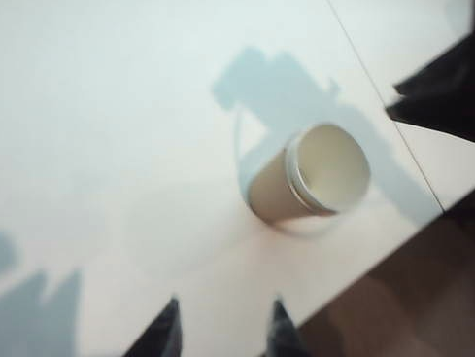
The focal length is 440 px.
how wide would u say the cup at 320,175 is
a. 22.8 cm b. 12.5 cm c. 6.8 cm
c.

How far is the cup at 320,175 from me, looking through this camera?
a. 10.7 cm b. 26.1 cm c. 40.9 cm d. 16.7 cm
c.

